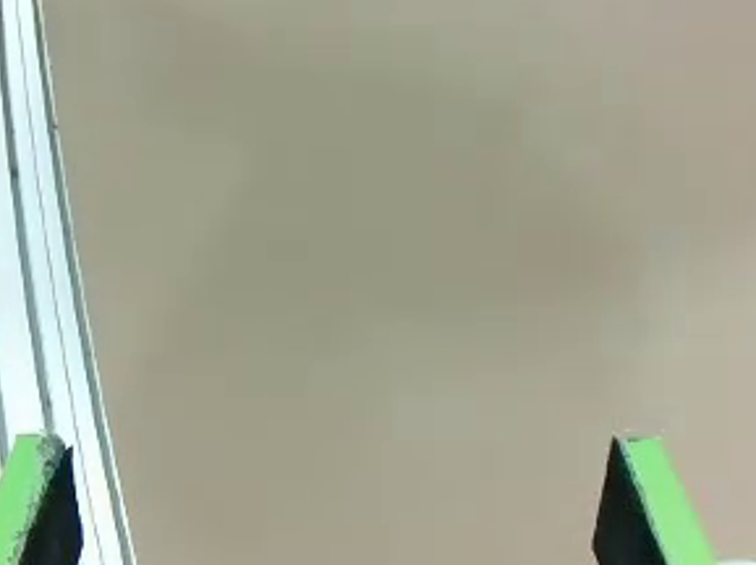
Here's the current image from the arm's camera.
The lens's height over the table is 38.9 cm.
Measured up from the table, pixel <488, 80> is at 0.0 cm.
